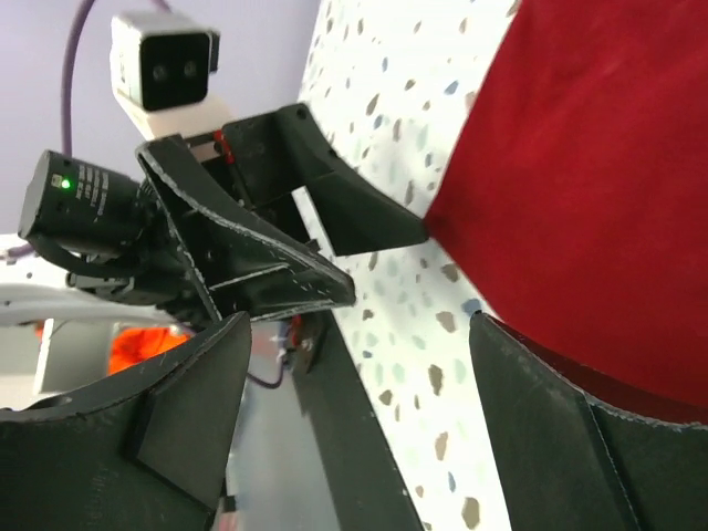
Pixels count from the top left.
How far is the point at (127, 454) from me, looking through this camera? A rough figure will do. 0.07 meters
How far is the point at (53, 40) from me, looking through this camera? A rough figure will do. 0.55 meters
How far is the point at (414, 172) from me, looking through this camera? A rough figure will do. 0.33 meters
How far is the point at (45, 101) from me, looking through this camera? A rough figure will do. 0.58 meters
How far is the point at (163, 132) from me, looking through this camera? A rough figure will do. 0.23 meters
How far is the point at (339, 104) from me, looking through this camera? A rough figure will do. 0.49 meters
